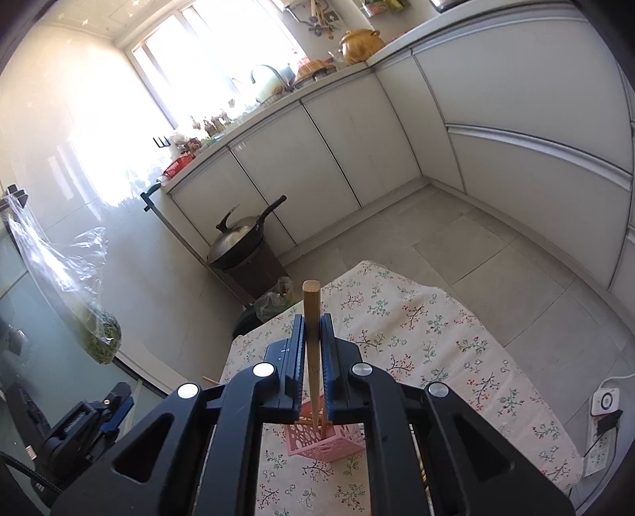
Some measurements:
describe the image A wrist camera view of a kitchen with white cabinets and a grey tiled floor, where black gripper jaws hold a wooden stick over a pink basket on a floral cloth.
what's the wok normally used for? It's used for cooking food, such as stir-frying.
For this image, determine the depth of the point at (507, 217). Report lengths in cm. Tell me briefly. Somewhere near 69.7 cm.
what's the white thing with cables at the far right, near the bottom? It's a power strip with things plugged into it.
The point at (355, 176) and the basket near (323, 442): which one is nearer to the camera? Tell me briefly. Closer: the basket near (323, 442)
